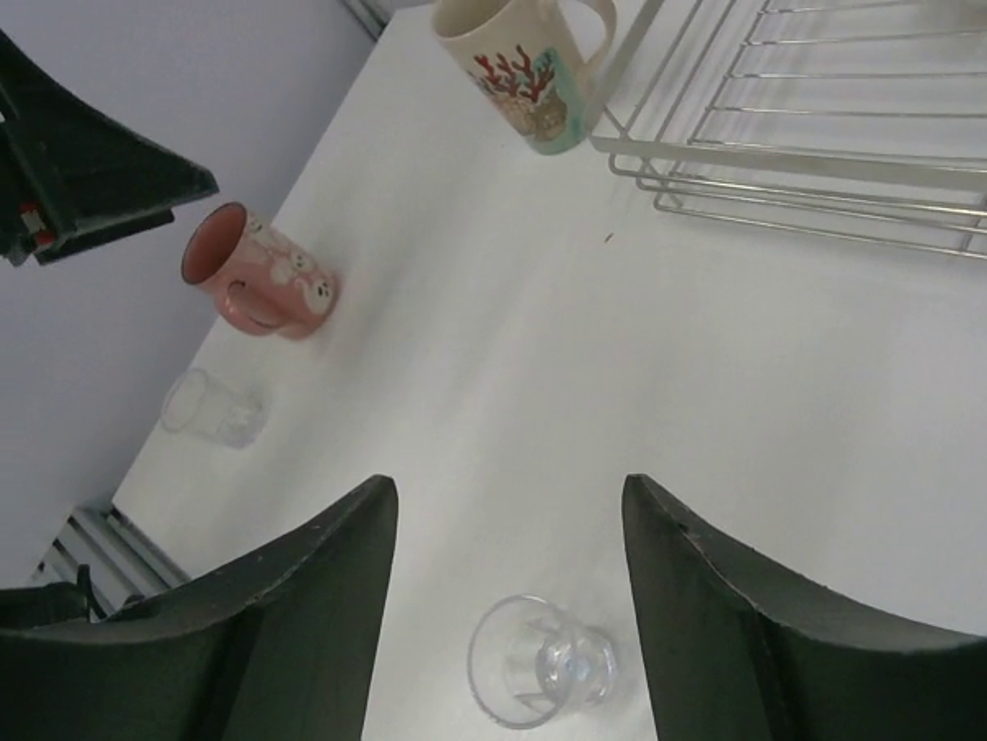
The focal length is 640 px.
Query: Should the end effector go left or right so it's aligned with the rack at pixel (869, 122)?
Result: right
Query: Along the approach vector, what's the offset from the TCP to the rack at pixel (869, 122) (centimeters)? A rough figure will do. Spell it out.
Result: thirty-three centimetres
